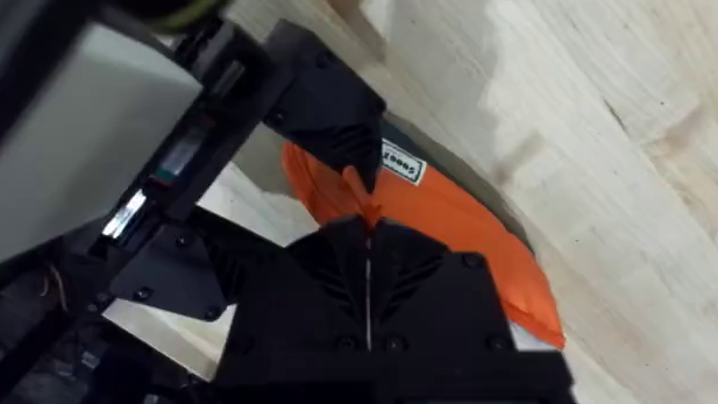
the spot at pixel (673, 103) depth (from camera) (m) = 0.282
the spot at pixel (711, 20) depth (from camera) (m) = 0.256
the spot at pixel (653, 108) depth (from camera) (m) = 0.284
